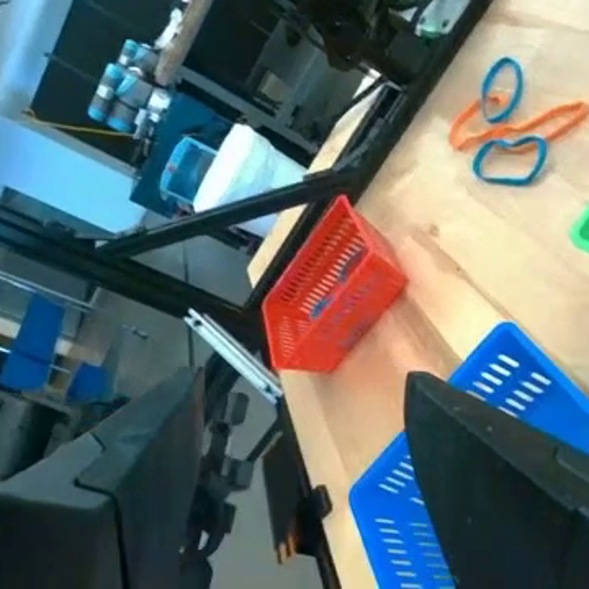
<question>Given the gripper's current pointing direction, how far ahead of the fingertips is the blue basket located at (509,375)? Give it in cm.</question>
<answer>That'd be 16.8cm.</answer>
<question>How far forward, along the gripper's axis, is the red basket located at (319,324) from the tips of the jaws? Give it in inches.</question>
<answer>About 13.1in.</answer>
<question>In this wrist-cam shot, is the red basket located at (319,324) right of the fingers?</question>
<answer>Yes.</answer>
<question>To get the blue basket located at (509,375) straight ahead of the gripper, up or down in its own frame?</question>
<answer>Move down.</answer>
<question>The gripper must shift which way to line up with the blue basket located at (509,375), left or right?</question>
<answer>For the blue basket located at (509,375), it's right.</answer>
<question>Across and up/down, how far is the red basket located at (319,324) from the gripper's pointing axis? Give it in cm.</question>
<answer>It's 4.3cm right and 13.1cm down.</answer>
